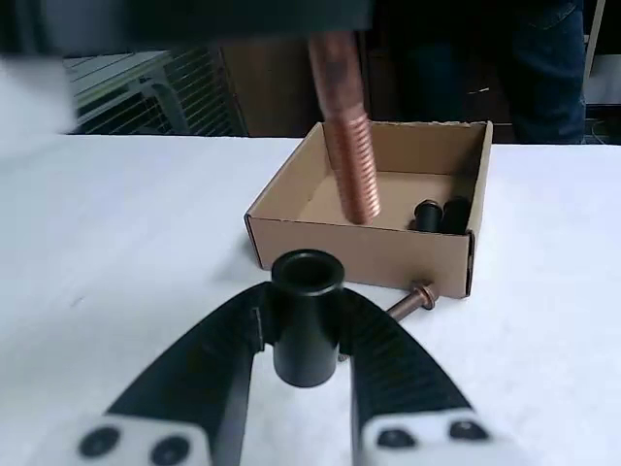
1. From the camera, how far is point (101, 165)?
Estimated at 0.532 m.
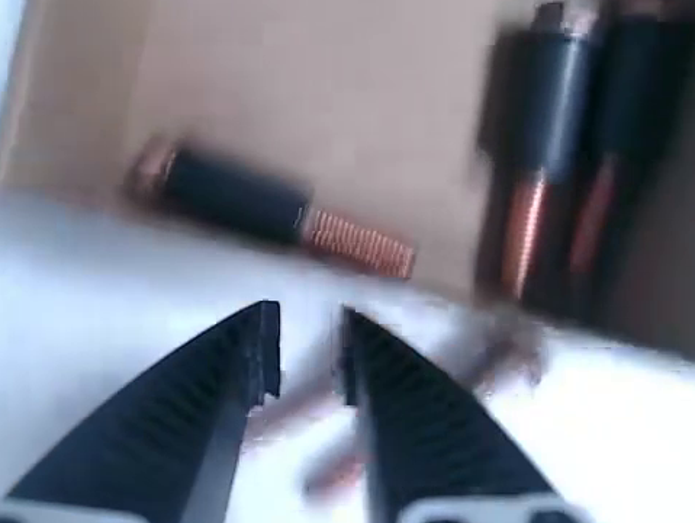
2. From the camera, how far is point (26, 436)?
Estimated at 0.190 m.
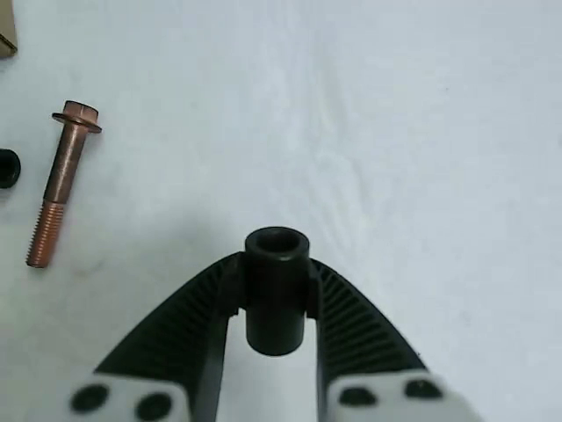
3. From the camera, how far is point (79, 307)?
Estimated at 0.174 m.
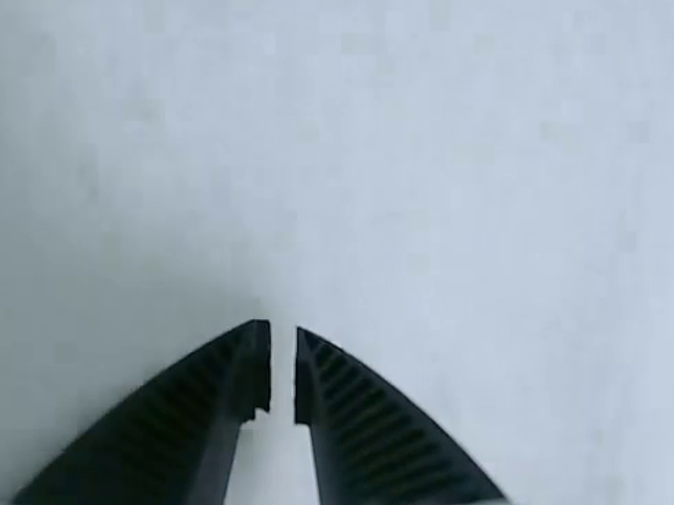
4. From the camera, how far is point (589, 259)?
Estimated at 0.146 m.
